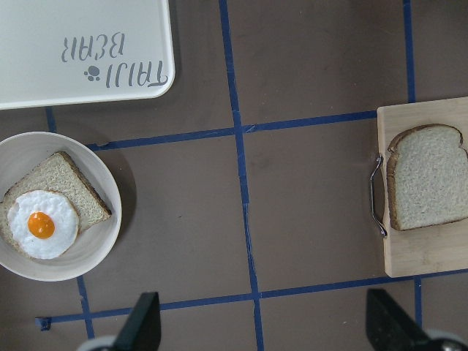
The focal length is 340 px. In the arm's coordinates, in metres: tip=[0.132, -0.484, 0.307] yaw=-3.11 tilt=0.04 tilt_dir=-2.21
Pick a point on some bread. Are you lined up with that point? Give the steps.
Bread: at (428, 161)
Spot straight below the gripper: (239, 199)
Offset right in the image ≈ 0.246 m
Offset up in the image ≈ 0.047 m
Image right, in the arm's axes = (cos(yaw), sin(yaw)) = (cos(-3.11), sin(-3.11)) = (-1.000, -0.032)
Image up, in the arm's axes = (-sin(yaw), cos(yaw)) = (0.032, -1.000)
Move = offset right * image right + offset up * image up = 0.246 * (-1.000, -0.032) + 0.047 * (0.032, -1.000) = (-0.244, -0.055) m
New position = tip + move = (0.132, -0.484) + (-0.244, -0.055) = (-0.112, -0.539) m
Distance to move = sqrt((-0.244)^2 + (-0.055)^2) = 0.250 m
Lined up (within 0.02 m)? 0.250 >= 0.02, so no
